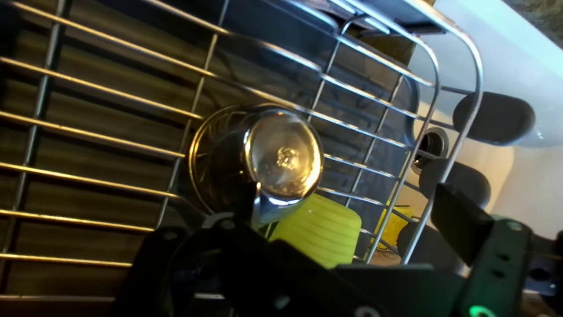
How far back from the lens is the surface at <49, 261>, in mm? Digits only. 224
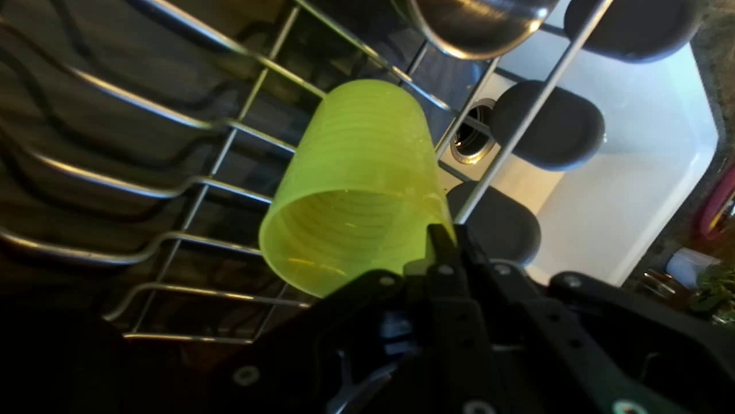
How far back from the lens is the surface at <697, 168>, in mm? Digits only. 757
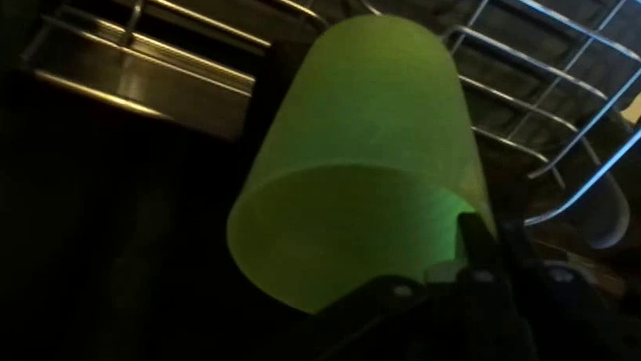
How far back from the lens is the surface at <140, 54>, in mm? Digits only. 325
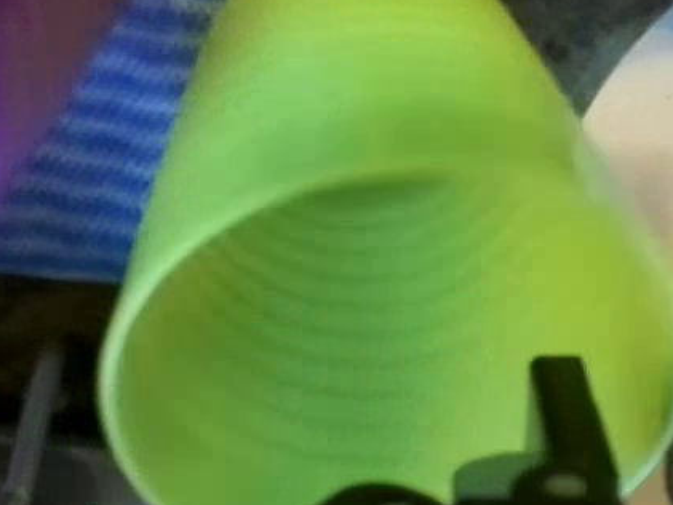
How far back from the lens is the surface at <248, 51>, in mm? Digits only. 169
